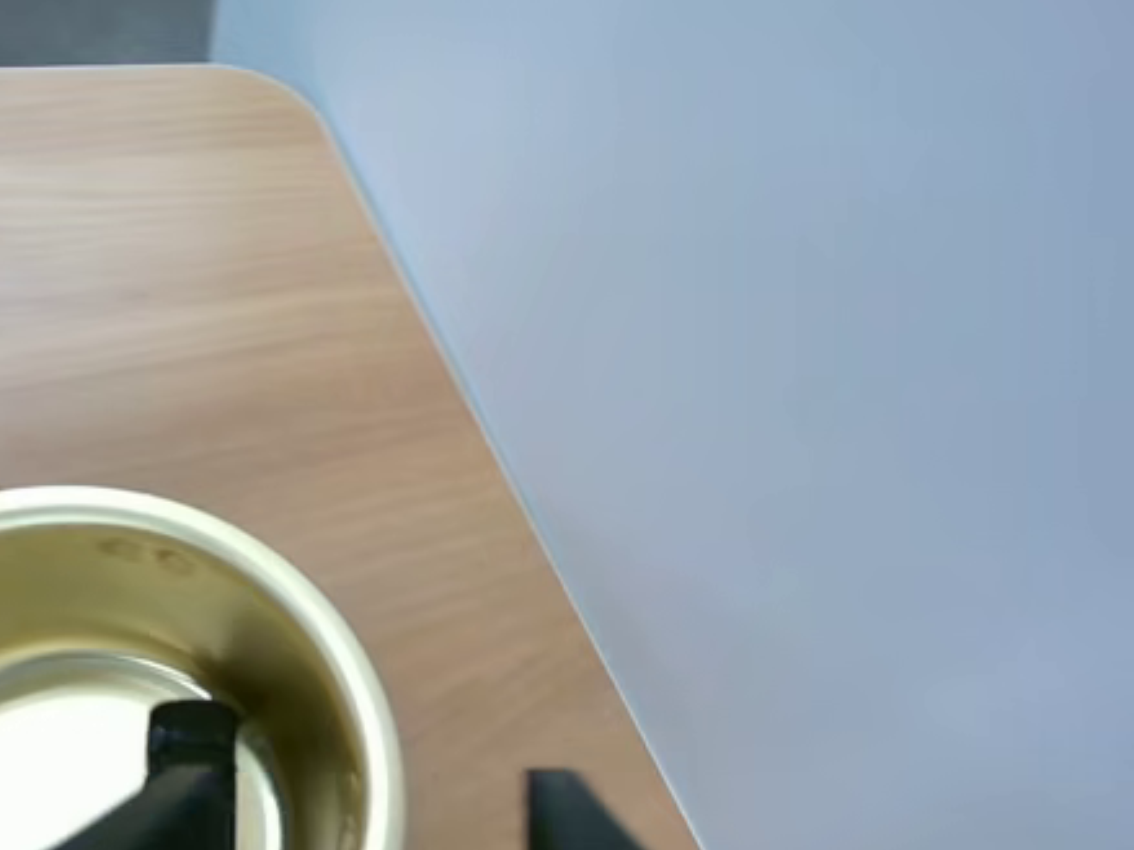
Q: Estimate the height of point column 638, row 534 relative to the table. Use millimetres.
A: 58
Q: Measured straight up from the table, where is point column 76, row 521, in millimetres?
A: 66
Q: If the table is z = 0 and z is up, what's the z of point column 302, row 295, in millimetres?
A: 0
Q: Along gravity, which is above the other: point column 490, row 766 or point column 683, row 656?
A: point column 683, row 656
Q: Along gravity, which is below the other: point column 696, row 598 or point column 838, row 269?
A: point column 696, row 598
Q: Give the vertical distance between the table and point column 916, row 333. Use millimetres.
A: 190
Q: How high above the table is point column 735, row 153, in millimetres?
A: 179
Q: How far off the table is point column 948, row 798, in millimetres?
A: 119
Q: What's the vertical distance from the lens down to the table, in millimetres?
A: 326
